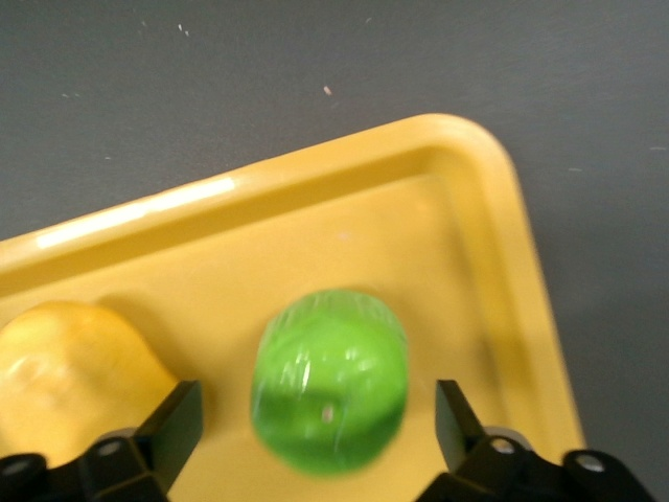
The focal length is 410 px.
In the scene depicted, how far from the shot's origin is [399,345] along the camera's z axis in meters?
0.165

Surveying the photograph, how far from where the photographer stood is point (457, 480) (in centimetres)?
8.6

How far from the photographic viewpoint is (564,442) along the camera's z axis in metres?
0.194

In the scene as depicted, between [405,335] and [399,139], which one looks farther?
[405,335]

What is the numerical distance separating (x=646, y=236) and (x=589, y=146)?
5.7cm

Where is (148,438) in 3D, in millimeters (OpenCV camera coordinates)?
(-54, 54, 115)

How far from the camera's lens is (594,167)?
20.8 centimetres

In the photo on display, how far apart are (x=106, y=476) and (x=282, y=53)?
190mm

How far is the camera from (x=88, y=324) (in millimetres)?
175

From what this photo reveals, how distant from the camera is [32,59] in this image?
0.203 meters

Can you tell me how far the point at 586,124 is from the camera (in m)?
0.207

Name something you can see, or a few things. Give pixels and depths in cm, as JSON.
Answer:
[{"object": "apple", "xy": [329, 382], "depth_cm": 15.0}]

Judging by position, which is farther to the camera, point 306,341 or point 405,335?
point 405,335

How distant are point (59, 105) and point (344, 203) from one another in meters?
0.155

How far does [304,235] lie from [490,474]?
0.459ft

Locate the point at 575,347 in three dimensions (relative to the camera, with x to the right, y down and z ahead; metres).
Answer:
(0.127, 0.051, 0.214)

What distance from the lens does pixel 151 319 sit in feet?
0.690
